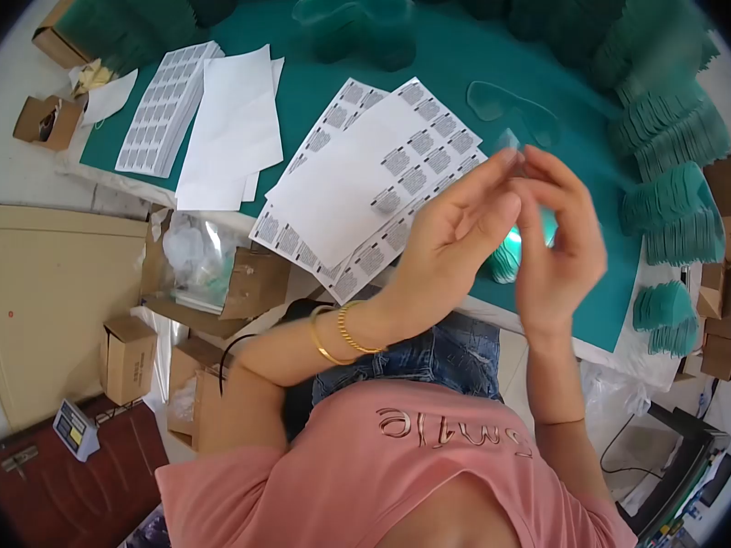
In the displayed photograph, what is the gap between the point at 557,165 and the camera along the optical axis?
14.5 cm

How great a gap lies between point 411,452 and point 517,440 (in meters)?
0.098

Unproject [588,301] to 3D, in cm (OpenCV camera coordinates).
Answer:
(33.1, 4.0, 32.1)

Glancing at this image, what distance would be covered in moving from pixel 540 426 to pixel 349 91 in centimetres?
50.4

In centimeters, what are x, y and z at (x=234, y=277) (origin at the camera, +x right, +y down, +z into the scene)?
(-34.1, 0.9, 68.0)

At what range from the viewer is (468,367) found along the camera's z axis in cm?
42.8

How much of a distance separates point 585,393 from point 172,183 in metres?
1.444

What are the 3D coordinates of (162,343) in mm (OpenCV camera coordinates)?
(-954, 325, 1045)

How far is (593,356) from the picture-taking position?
0.324 metres

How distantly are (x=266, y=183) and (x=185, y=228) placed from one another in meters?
0.559

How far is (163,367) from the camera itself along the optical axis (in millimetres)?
1033

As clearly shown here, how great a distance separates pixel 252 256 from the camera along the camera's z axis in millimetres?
711

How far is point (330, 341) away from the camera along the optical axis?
0.237m

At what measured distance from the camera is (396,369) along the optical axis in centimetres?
37.2

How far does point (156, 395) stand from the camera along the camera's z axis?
1057mm

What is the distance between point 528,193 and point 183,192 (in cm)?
44.3

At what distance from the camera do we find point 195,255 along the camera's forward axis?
30.24 inches
